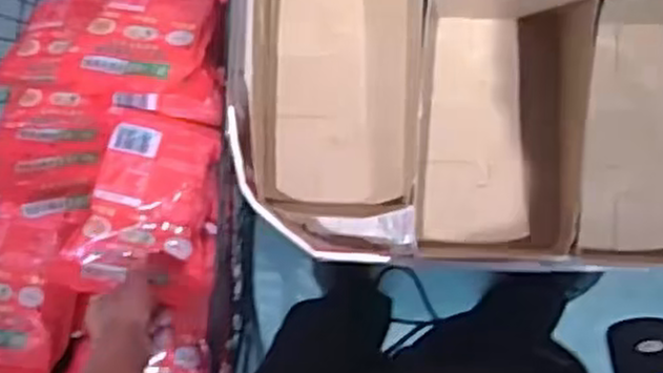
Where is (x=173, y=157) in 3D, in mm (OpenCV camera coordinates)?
(-180, -35, 873)

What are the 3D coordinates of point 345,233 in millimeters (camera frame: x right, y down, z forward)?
(14, 49, 816)

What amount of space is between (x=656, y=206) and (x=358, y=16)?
365mm

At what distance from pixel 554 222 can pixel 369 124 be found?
214mm

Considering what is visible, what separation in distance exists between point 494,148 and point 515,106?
49 mm

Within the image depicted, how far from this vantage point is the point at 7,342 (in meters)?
0.92

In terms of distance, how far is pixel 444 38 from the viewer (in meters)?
0.79

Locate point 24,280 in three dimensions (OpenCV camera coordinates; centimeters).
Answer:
(-37.7, 11.3, 94.7)

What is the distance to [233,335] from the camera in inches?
38.23

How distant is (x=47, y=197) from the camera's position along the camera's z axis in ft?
3.18

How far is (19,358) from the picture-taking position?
91.8 centimetres

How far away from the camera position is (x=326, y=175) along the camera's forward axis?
0.81m

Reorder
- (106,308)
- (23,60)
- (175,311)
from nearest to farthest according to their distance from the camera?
(106,308), (175,311), (23,60)

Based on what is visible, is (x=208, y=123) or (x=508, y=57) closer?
(x=508, y=57)

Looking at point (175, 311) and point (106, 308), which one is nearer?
point (106, 308)

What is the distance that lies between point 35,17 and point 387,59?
0.51 metres

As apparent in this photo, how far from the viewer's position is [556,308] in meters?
1.41

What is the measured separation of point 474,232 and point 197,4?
0.43 meters

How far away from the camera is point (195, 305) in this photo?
86.7cm

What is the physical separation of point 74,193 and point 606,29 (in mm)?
658

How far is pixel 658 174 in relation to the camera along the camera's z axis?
2.642 feet

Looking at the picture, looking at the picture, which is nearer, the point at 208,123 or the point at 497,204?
the point at 497,204

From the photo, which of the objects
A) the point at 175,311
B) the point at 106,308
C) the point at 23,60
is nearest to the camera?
the point at 106,308
